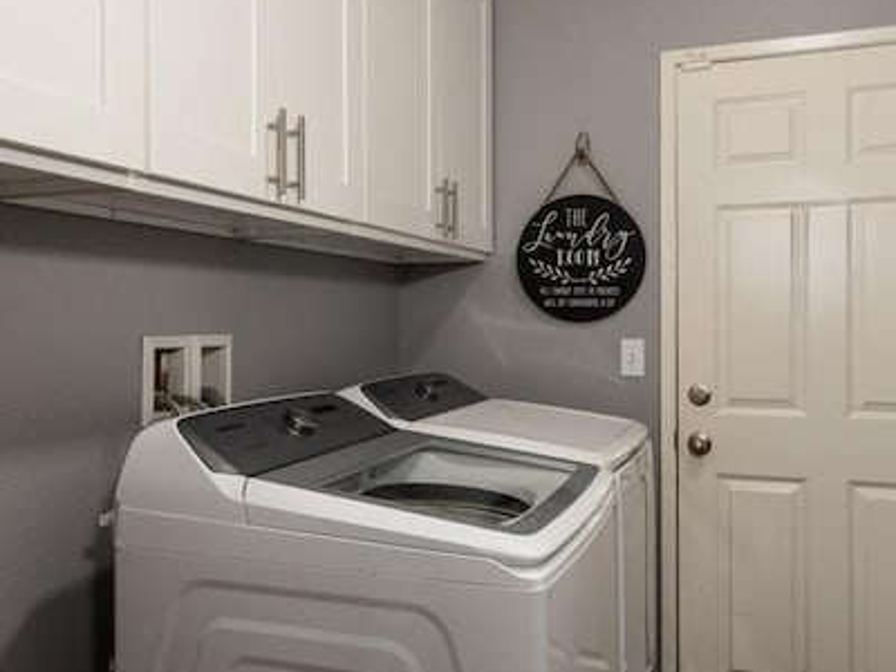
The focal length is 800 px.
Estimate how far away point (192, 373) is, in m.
1.678
